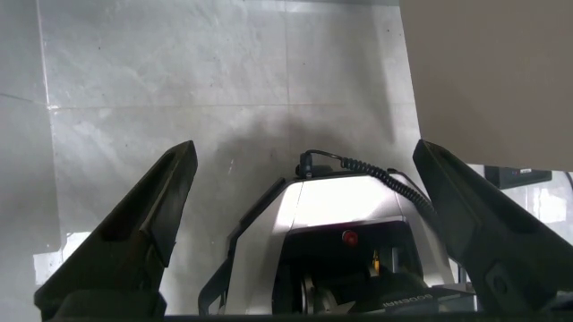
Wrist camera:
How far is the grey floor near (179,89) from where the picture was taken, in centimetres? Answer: 70.1 centimetres
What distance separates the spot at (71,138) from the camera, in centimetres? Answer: 65.9 centimetres
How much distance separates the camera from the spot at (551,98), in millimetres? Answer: 438 millimetres
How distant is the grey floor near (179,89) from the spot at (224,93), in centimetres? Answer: 10.5 centimetres
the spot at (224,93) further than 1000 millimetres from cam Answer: no
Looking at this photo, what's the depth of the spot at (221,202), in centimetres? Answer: 75.0 centimetres
